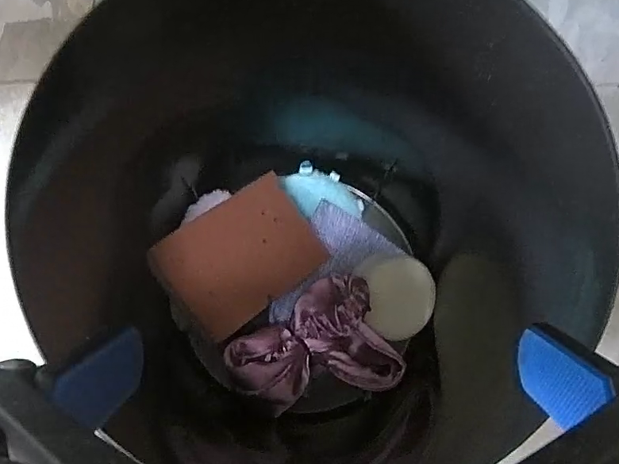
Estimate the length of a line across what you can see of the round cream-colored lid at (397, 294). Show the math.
Physical span: about 6.1 cm
Opposite edges: (386, 255), (410, 338)
Span in pixels = sqrt((410 - 386)^2 + (338 - 255)^2) = 86 px
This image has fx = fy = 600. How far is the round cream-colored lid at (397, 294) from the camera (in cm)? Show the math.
Distance = focal length * physical span / span in pixels = 600 * 6.1 / 86 = 42.6 cm
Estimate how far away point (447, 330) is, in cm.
37.9
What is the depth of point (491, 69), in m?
0.26
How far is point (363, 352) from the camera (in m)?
0.39
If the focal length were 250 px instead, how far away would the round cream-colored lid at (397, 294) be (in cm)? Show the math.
Distance = focal length * physical span / span in pixels = 250 * 6.1 / 86 = 17.7 cm
